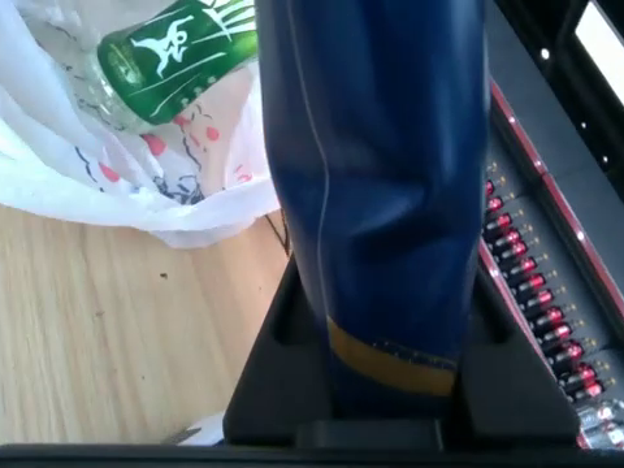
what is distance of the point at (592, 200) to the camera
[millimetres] 1899
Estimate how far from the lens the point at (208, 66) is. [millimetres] 347
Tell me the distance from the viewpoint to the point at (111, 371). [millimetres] 245
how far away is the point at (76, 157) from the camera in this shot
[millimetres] 267
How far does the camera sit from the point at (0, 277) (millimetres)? 216
